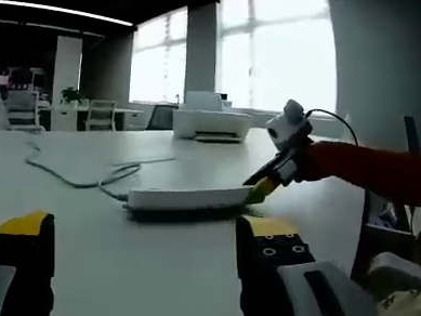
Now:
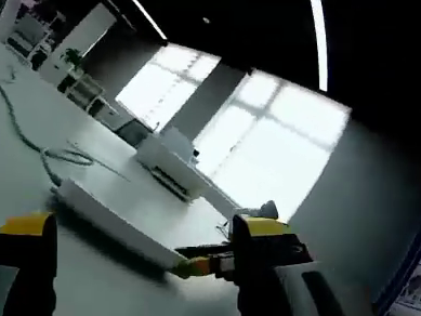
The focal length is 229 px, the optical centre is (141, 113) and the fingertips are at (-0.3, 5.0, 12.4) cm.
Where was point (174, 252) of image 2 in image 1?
[243, 187]
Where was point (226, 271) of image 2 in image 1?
[288, 177]
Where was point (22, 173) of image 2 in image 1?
[93, 211]
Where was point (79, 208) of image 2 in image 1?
[151, 204]
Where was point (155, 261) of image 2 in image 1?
[231, 203]
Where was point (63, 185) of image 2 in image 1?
[130, 198]
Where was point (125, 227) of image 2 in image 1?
[195, 195]
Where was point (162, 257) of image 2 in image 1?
[236, 197]
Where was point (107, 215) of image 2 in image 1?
[174, 194]
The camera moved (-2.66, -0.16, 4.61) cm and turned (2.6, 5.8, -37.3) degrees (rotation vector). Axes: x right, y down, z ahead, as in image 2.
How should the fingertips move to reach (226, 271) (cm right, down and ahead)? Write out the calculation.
In image 1: (288, 177)
Lens distortion: too large to triangulate
Depth by eye: about 24.5 cm
Right of the camera: about 11.8 cm
Down from the camera: about 21.9 cm
Offset = (right, down, depth) - fingertips = (11.8, 21.9, 24.5) - (-0.3, 5.0, 12.4) = (12.1, 16.9, 12.1) cm
Would the fingertips close on that exact spot? no
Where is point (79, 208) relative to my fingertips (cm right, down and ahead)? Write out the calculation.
In image 1: (151, 204)
Lens distortion: too large to triangulate
Depth by eye: about 24.0 cm
Right of the camera: about -7.1 cm
Down from the camera: about 10.9 cm
Offset = (right, down, depth) - fingertips = (-7.1, 10.9, 24.0) - (-0.3, 5.0, 12.4) = (-6.8, 5.9, 11.6) cm
Would the fingertips close on that exact spot? no
